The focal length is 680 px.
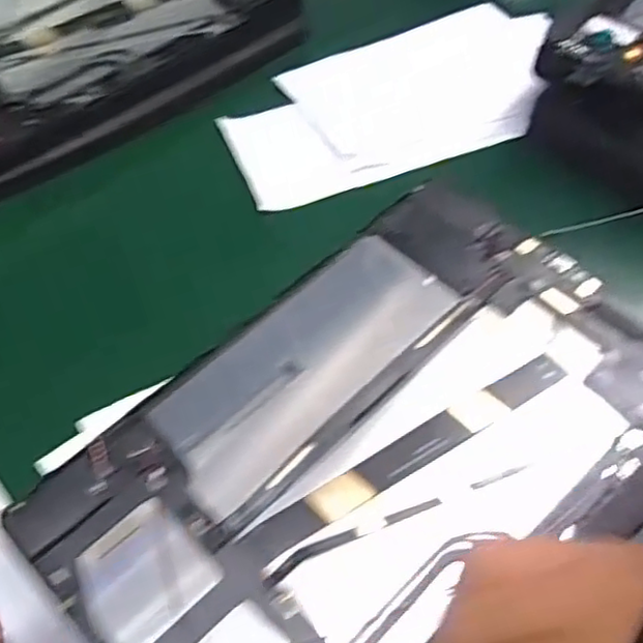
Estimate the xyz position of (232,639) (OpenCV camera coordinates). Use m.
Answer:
(-0.030, 0.107, 0.213)

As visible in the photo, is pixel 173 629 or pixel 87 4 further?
pixel 87 4

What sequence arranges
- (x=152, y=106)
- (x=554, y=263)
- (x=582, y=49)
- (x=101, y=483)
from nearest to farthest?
(x=101, y=483), (x=554, y=263), (x=582, y=49), (x=152, y=106)

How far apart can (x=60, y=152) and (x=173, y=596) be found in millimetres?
261

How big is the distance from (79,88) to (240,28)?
10.2 centimetres

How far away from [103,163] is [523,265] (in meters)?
0.24

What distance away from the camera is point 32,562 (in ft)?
0.73

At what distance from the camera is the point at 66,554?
227 millimetres

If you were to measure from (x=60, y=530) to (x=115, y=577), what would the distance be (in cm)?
2.7

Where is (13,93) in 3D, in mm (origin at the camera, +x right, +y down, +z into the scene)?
(-169, -123, 381)

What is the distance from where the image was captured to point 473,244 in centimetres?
30.8

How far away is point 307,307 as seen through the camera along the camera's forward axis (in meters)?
0.29

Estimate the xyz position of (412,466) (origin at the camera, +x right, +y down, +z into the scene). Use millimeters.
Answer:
(34, 55, 249)

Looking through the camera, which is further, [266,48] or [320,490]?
[266,48]

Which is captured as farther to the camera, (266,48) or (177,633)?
(266,48)

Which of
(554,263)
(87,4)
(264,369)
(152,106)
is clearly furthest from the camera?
(87,4)

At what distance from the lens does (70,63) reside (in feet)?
1.30

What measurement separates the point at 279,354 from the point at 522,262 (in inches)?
4.37

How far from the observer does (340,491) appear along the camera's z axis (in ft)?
0.80

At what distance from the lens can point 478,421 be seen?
260 millimetres

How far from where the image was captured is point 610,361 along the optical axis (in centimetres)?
27.3

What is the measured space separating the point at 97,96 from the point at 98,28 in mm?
58

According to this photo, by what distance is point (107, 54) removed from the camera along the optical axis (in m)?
0.40
